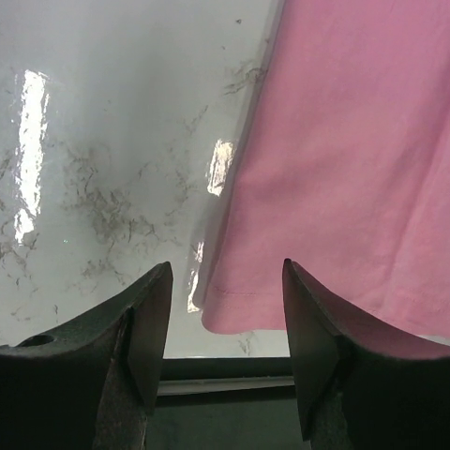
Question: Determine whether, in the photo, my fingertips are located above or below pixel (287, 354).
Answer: above

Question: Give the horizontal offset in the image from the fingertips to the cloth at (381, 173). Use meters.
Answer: 0.086 to the right

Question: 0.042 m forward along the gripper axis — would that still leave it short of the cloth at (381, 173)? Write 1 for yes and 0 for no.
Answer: 1

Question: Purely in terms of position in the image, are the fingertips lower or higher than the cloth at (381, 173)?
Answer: lower

